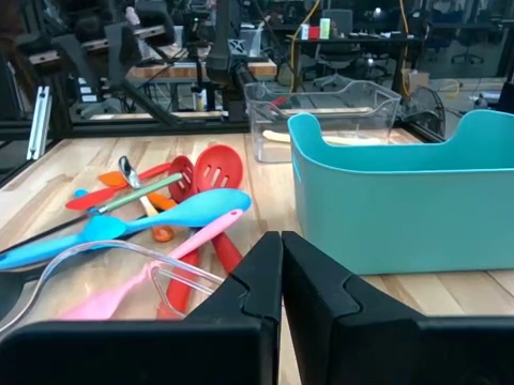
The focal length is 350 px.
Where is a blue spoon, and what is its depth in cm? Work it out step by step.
Pixel: (211, 203)
Endpoints: (7, 252), (249, 198)
Size in the image = √((249 − 7)² + (252 − 198)²) = 248 px
Physical size ≈ 25.4 cm
Distance from the camera = focal length × physical size ÷ size in the image = 350 × 25.4 ÷ 248 = 35.8 cm
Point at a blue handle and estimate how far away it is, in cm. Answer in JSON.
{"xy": [35, 251], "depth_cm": 34.5}
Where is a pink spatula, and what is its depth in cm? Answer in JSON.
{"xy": [97, 308], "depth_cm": 29.2}
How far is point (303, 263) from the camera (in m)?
0.083
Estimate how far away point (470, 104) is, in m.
3.478
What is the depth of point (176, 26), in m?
0.466
